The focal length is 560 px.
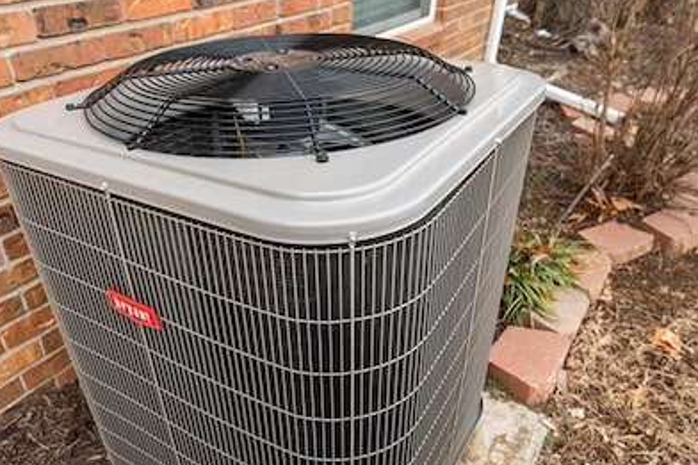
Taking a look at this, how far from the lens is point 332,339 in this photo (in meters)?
0.79

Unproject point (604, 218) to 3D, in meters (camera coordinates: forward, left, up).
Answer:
(2.84, -1.18, 0.05)

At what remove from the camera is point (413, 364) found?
90 cm

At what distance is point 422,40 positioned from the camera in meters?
3.16

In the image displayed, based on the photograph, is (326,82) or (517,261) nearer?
(326,82)

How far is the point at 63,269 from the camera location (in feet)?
3.42

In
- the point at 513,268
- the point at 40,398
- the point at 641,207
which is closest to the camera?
the point at 40,398

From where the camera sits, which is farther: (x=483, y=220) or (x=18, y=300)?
(x=18, y=300)

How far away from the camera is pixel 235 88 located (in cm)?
99

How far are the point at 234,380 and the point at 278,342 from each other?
0.51 ft

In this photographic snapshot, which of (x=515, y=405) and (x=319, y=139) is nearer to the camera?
(x=319, y=139)

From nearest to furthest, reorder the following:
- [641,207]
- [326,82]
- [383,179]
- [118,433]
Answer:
[383,179] < [326,82] < [118,433] < [641,207]

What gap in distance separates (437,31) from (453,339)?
8.38 feet

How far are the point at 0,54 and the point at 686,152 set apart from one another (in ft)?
8.80

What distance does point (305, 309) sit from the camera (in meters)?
0.76

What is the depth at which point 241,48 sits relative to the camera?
4.28 ft

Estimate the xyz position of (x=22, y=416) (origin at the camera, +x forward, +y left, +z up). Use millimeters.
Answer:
(1523, 971, -543)

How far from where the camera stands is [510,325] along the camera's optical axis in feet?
6.97

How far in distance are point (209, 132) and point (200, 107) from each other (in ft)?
0.21

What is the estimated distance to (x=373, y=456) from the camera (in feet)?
3.08

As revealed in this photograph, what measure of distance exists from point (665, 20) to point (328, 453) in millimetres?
3244

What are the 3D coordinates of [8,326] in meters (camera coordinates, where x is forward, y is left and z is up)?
(1.44, 0.95, -0.26)

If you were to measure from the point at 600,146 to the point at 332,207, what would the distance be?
2.45 meters
